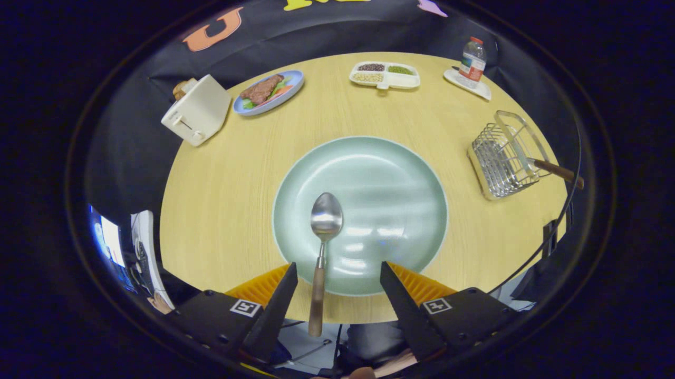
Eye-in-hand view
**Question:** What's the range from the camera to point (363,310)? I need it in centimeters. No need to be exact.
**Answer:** 16 cm.

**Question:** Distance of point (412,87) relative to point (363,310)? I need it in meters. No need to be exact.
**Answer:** Just about 0.45 m.

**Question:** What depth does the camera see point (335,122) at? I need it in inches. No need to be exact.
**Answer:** It's roughly 11 in from the lens.

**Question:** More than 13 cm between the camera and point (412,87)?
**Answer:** yes

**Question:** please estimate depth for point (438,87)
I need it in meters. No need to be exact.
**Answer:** 0.27 m or so.

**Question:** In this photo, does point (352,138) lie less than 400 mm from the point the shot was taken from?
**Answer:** yes

